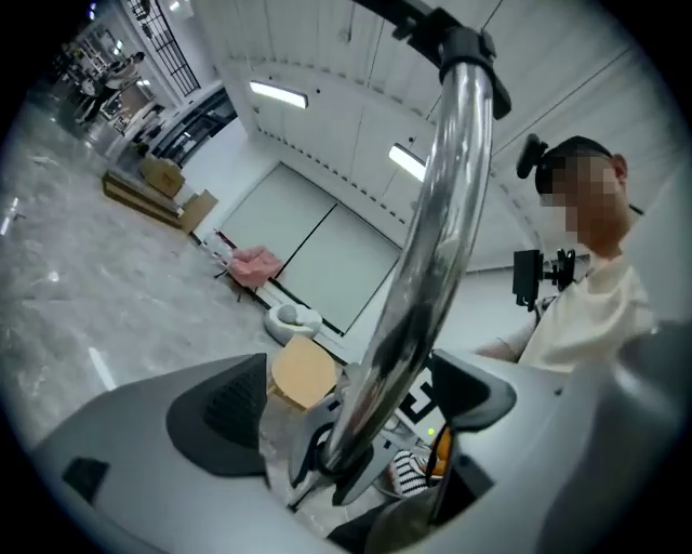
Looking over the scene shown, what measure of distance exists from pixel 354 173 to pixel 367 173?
335 millimetres

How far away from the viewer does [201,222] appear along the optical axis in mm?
2722

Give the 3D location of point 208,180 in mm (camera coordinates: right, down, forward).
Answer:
(-3306, -2263, 2791)

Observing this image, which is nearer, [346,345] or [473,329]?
[473,329]

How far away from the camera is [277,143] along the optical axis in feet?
9.982

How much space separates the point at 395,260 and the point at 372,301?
0.993 metres

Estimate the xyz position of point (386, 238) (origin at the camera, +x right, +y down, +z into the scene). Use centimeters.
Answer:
(78.9, -80.8, 337.7)

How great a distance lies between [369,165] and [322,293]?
95.29 inches

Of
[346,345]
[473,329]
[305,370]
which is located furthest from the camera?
[346,345]

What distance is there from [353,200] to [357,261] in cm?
127.6

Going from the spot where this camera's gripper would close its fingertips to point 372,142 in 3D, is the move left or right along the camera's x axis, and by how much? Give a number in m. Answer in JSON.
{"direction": "right", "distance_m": 0.309}

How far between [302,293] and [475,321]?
2.920 m

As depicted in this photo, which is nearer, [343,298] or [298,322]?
[298,322]

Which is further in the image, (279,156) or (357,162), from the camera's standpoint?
(279,156)

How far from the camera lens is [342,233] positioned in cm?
326.4

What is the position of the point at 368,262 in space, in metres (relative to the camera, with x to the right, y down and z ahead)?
(0.382, -0.288, 3.287)

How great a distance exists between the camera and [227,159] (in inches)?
113.23

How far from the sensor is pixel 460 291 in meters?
2.625

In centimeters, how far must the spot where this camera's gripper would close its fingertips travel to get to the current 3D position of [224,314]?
220.0

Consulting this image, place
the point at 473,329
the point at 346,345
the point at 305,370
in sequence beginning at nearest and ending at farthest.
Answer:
the point at 305,370 → the point at 473,329 → the point at 346,345

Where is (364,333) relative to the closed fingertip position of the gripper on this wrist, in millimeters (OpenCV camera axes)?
(293, 1055, 2948)

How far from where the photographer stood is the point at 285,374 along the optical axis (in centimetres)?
87.0

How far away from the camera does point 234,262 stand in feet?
7.443

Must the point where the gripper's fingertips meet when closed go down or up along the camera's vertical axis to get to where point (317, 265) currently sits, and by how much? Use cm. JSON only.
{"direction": "up", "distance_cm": 26.7}

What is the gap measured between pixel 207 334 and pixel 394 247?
3361mm

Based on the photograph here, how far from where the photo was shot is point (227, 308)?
181.5 cm

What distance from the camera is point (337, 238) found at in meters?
3.245
